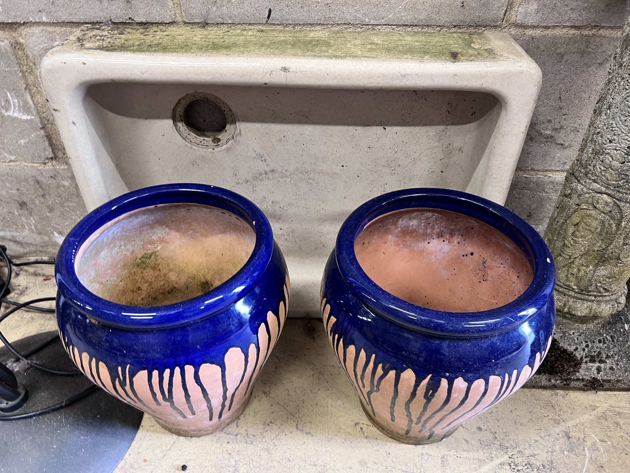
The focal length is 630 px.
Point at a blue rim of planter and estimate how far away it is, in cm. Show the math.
Position in the image: (177, 308)
Opposite edges: (57, 282), (272, 232)
Apparent span = √((272 - 57)² + (282 - 232)²) = 221 px
Physical span ≈ 29.1 cm
Depth = focal length · physical span / apparent span = 630 · 29.1 / 221 = 83.0 cm
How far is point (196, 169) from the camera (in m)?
1.079
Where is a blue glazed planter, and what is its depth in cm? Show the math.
Position in the image: (434, 344)
Opposite edges: (351, 379), (551, 258)
Apparent span = √((551 - 351)² + (379 - 258)²) = 234 px
Physical span ≈ 30.5 cm
Depth = focal length · physical span / apparent span = 630 · 30.5 / 234 = 82.1 cm
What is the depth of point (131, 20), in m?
1.020
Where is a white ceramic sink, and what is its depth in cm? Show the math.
Position in the image: (294, 121)
Opposite edges: (56, 113), (525, 125)
Apparent span = √((525 - 56)² + (125 - 113)²) = 469 px
Physical span ≈ 74.6 cm
Depth = focal length · physical span / apparent span = 630 · 74.6 / 469 = 100.2 cm
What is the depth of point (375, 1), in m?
0.985
